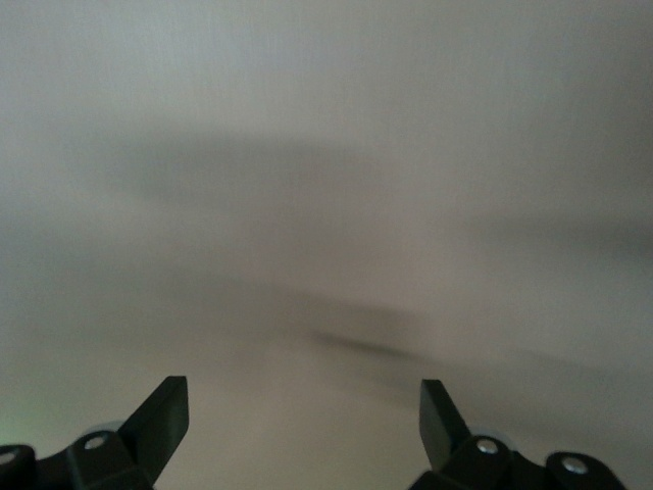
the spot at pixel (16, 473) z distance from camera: 0.093 m
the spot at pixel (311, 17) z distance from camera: 0.181 m
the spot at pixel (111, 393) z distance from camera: 0.271 m
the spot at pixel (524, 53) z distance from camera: 0.167 m
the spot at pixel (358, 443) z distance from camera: 0.240 m
